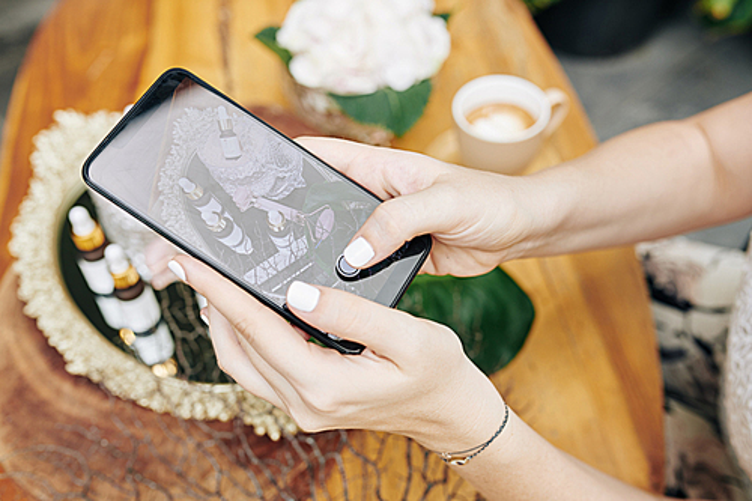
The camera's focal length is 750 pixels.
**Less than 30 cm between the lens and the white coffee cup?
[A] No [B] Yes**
[A] No

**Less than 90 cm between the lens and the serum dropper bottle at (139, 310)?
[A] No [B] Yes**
[B] Yes

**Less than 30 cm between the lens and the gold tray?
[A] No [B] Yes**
[A] No

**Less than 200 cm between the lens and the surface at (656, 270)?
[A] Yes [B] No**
[A] Yes

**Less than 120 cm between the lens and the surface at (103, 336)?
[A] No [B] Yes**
[B] Yes

